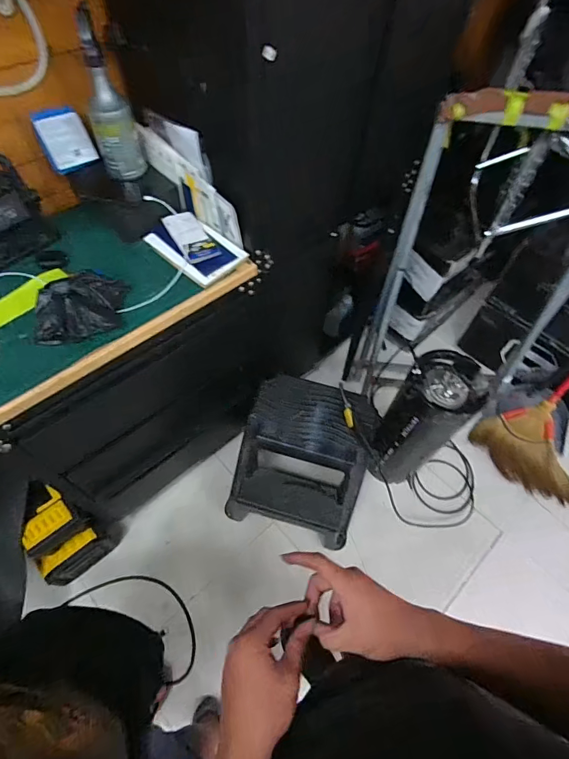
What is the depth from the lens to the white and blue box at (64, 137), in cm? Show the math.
Opposite edges: (48, 109), (75, 171)
Physical size parallel to the image plane ≈ 15.4 cm
Size in the image = sqrt((75 - 48)^2 + (171 - 109)^2) = 68 px
Focal length ≈ 400 px
Depth = focal length * physical size / size in the image = 400 * 15.4 / 68 = 90.6 cm
